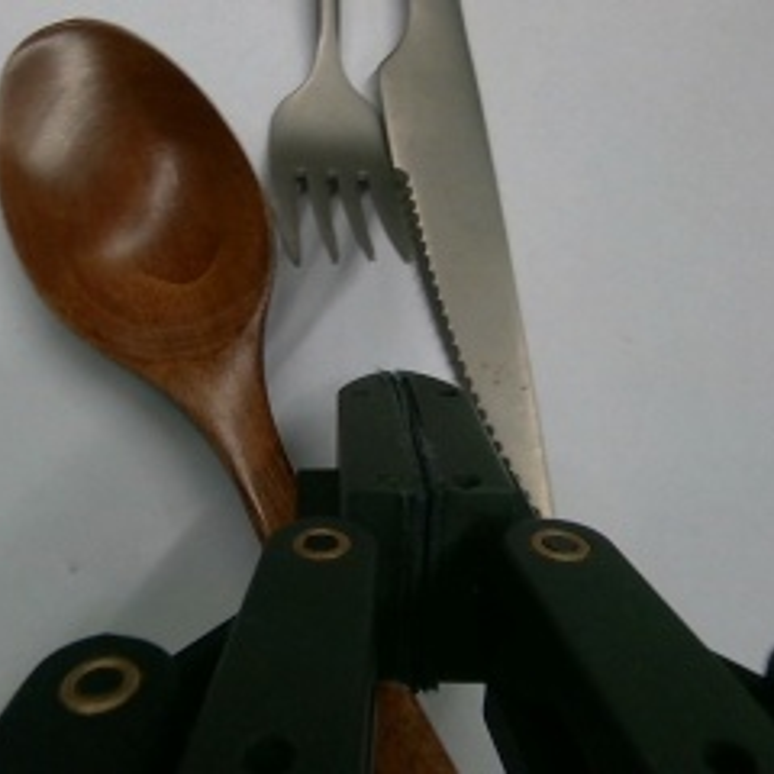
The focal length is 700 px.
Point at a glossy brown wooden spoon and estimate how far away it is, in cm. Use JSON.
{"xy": [137, 227], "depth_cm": 11.0}
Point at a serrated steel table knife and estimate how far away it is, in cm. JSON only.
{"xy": [469, 243], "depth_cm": 13.5}
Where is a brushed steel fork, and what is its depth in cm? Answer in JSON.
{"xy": [330, 146], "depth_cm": 13.9}
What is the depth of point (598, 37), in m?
0.16
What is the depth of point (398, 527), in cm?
7.7
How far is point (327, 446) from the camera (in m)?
0.11
